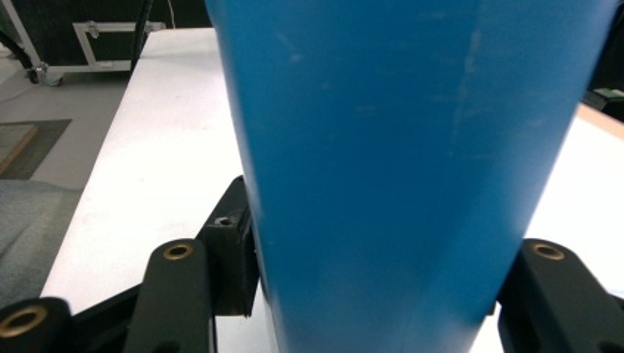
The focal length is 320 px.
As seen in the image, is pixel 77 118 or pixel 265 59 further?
pixel 77 118

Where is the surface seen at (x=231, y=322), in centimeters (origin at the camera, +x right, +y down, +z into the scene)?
(-4.2, 7.7, 16.7)

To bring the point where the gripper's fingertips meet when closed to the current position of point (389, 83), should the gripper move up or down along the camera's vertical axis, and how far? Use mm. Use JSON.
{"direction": "up", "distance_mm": 18}

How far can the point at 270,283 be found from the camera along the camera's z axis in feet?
0.218

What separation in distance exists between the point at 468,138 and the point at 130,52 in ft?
6.679

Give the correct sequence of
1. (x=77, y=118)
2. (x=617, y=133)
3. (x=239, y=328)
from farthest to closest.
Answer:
1. (x=77, y=118)
2. (x=617, y=133)
3. (x=239, y=328)

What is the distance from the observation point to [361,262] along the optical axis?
5.8 centimetres

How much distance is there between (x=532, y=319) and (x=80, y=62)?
2.167m

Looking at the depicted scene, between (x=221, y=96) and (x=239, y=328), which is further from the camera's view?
(x=221, y=96)

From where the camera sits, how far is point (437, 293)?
0.061 metres

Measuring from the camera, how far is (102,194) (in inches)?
9.30

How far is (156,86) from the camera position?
0.383m

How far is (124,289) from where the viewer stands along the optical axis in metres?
0.179

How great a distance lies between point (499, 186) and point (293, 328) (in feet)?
0.169

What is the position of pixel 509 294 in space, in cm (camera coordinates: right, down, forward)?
(4.5, 2.7, 7.2)

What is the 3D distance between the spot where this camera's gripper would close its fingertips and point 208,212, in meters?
0.142

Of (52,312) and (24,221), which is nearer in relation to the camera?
(52,312)

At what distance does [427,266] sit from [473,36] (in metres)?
0.038

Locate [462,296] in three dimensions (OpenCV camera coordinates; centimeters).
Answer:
(3.0, 2.4, 6.3)

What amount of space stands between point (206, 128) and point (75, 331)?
0.888 feet

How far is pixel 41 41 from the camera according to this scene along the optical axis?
1.614 meters

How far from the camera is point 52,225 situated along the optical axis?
33.2 centimetres

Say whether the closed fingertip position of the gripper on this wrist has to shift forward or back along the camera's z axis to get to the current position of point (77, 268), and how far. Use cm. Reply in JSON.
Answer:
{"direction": "forward", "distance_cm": 7.5}

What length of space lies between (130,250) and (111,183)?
0.076 meters

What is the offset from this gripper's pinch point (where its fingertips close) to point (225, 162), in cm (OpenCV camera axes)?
(-8.2, -1.8, 16.1)

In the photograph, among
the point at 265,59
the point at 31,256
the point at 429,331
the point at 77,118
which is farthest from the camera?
the point at 77,118

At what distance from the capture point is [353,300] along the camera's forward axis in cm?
6.3
